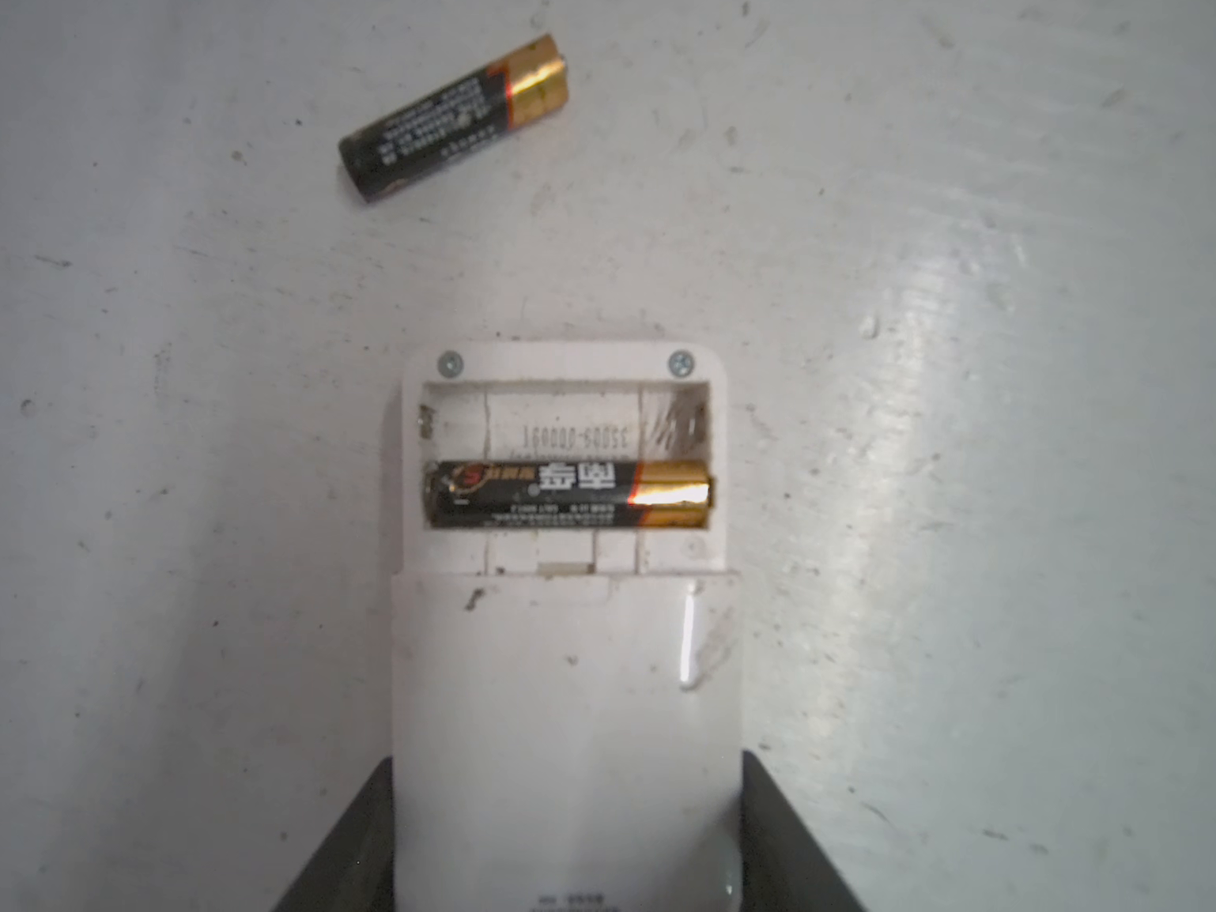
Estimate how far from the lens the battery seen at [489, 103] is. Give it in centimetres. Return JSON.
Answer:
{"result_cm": 9.7}
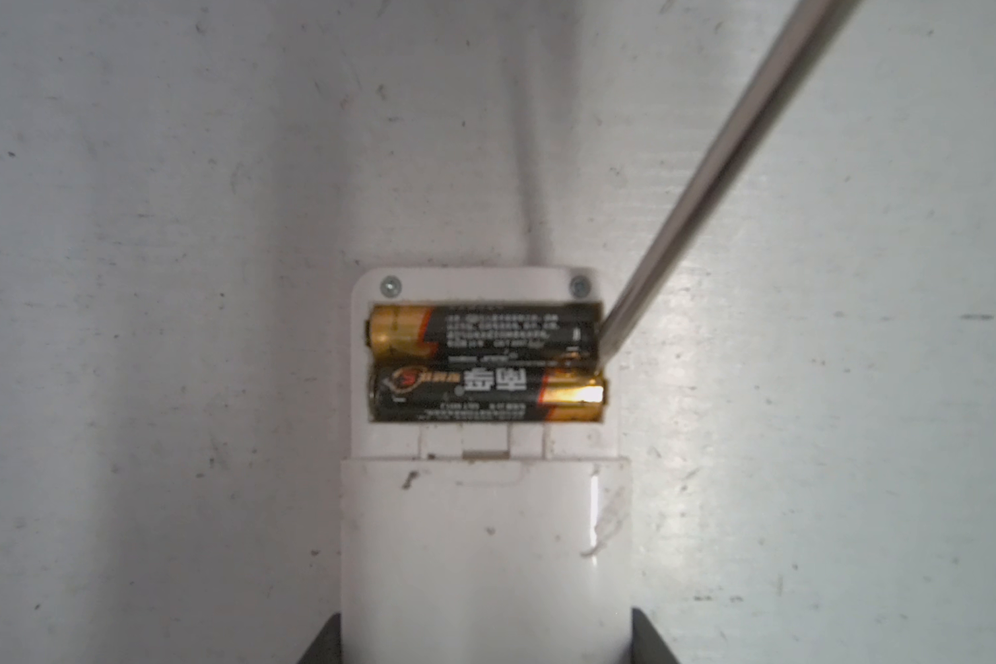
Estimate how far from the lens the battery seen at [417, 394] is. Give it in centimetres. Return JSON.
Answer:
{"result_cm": 7.6}
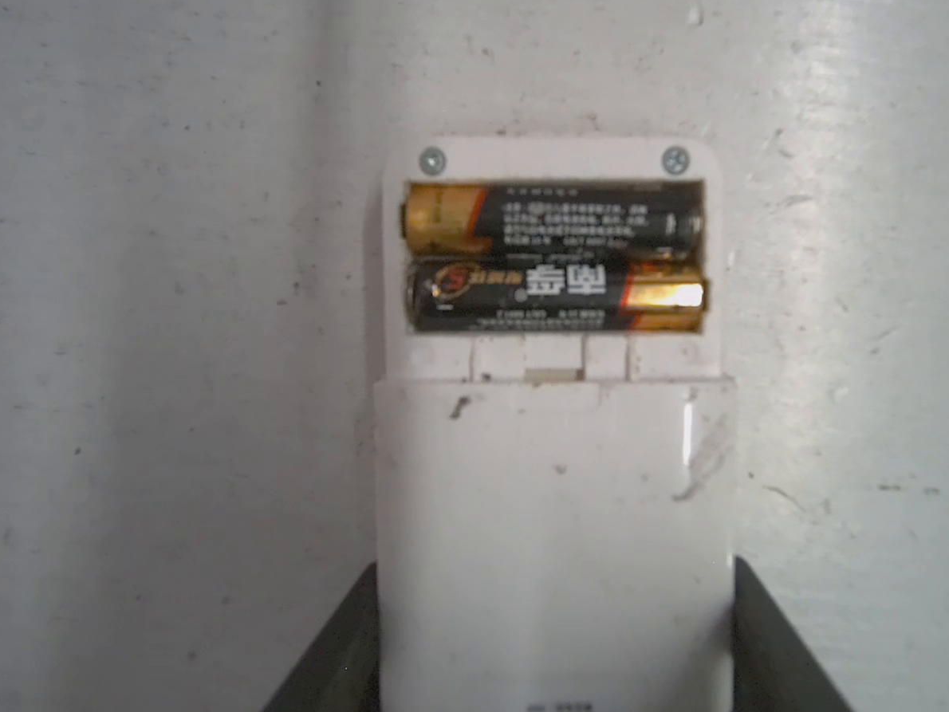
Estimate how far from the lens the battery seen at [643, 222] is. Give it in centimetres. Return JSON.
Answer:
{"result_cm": 9.0}
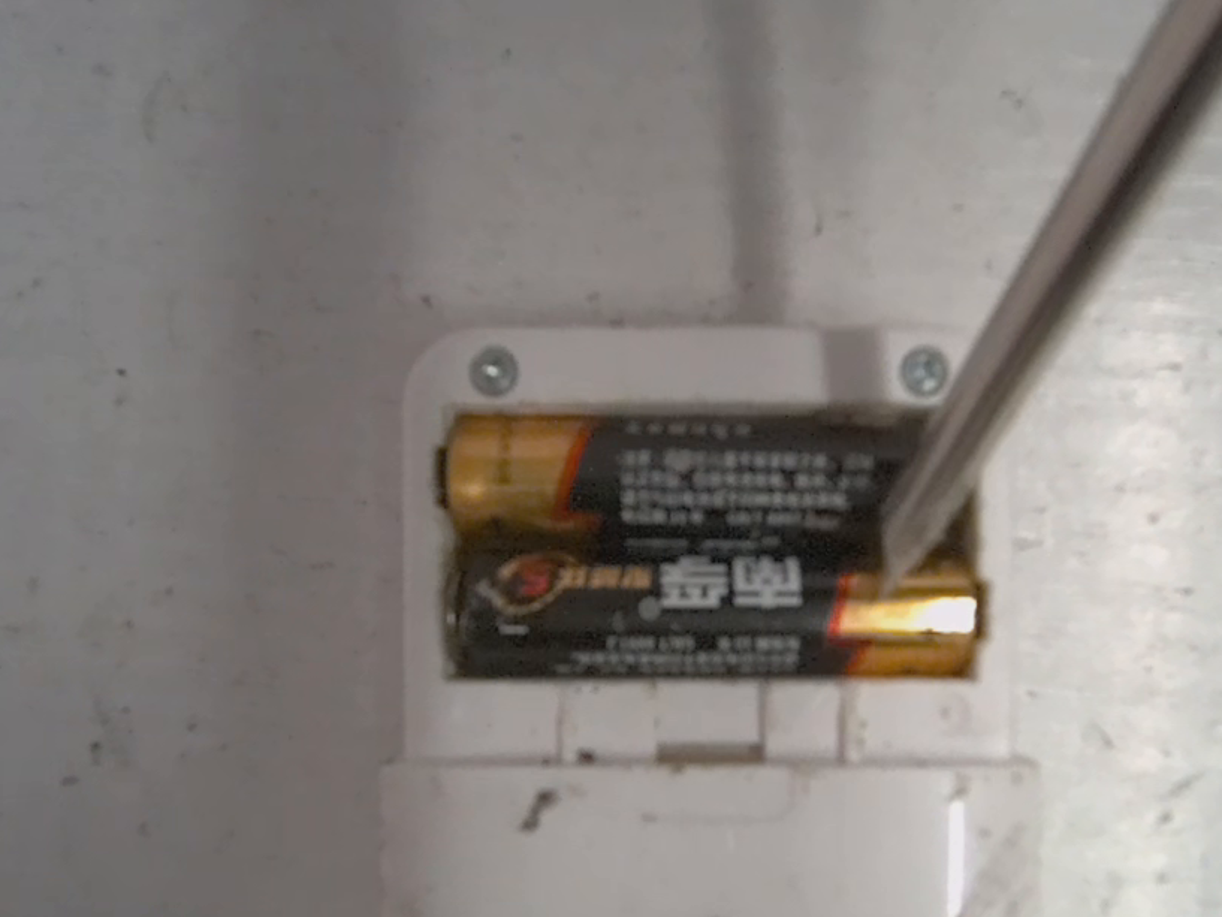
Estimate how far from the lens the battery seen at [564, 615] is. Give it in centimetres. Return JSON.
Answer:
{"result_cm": 7.7}
